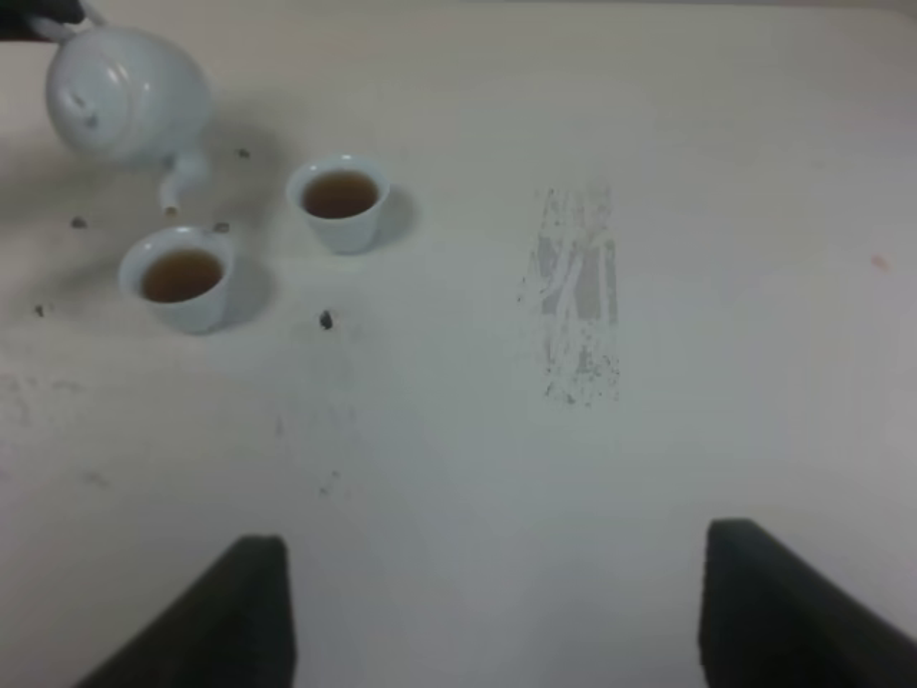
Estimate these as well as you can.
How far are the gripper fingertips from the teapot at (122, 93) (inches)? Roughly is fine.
roughly 14 inches
